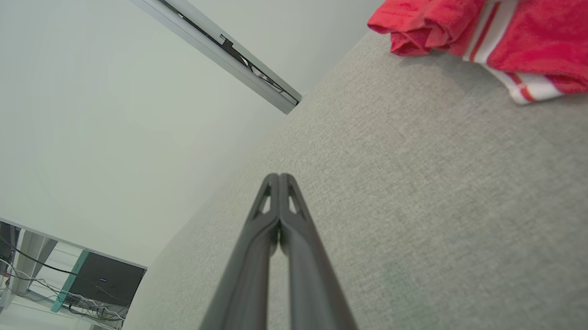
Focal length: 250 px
<question>Compute the depth of point (507, 2) in camera coordinates.</question>
<answer>about 13.0cm</answer>
<question>What's the range from the camera to point (425, 20)?</question>
<answer>about 14.5cm</answer>
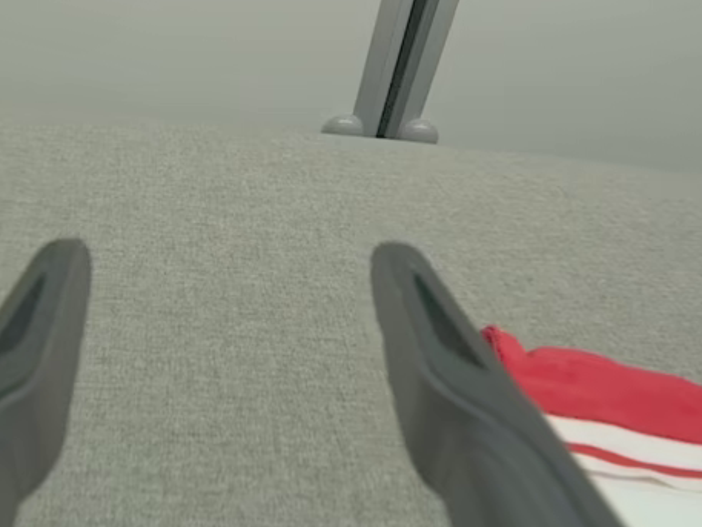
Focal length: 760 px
<question>Compute the depth of point (630, 251) in camera coordinates.</question>
<answer>about 35.2cm</answer>
<question>What's the range from the camera to point (523, 197)?</question>
<answer>about 37.9cm</answer>
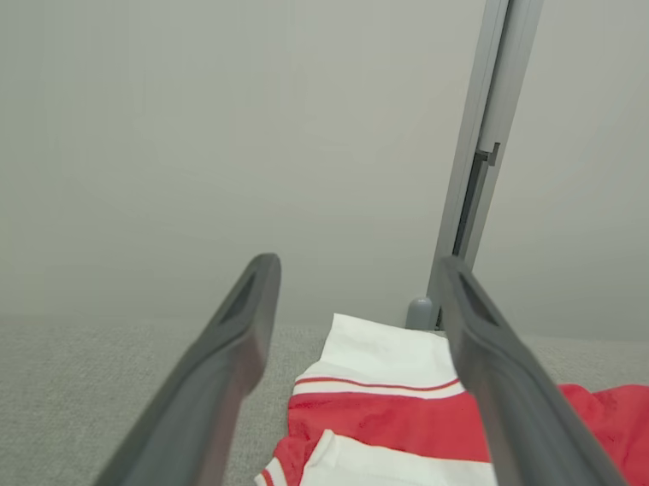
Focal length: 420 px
<question>Compute the depth of point (610, 5) in camera coordinates.</question>
<answer>about 50.3cm</answer>
<question>What's the range from the camera to point (548, 20)?</question>
<answer>about 51.5cm</answer>
